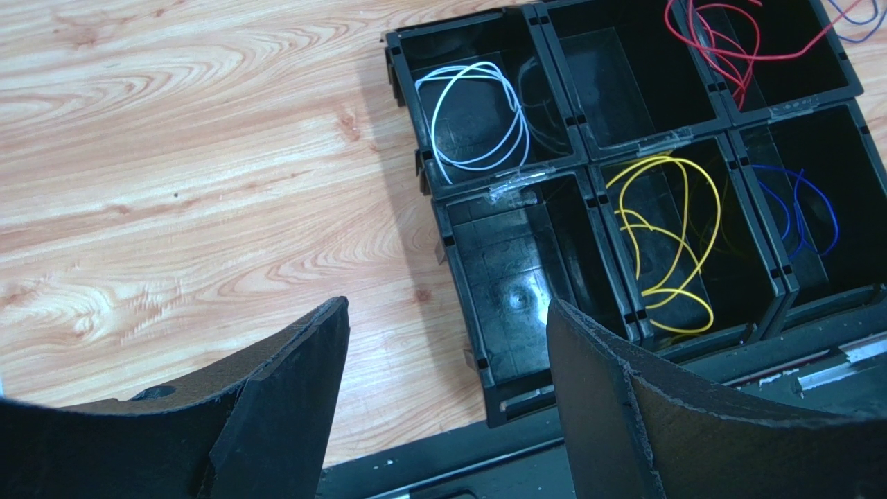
Compute the lateral displacement of the black organizer near <534, 243> from the center of the fingertips. Tell me briefly.
=> About 0.075 meters to the right.
how far in front of the tool tip is the black organizer near <534, 243>, along the approach
Tell me briefly.
=> Around 0.186 meters to go.
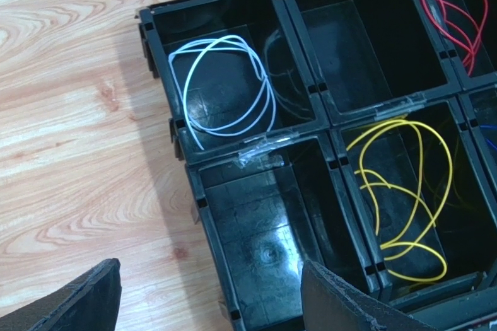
Compute the lateral displacement of the black organizer near <365, 68> from the center of the fingertips. Tell me briefly.
=> About 0.157 meters to the right.
how far in front of the tool tip is the black organizer near <365, 68>, along the approach
Tell me briefly.
=> Around 0.312 meters to go.
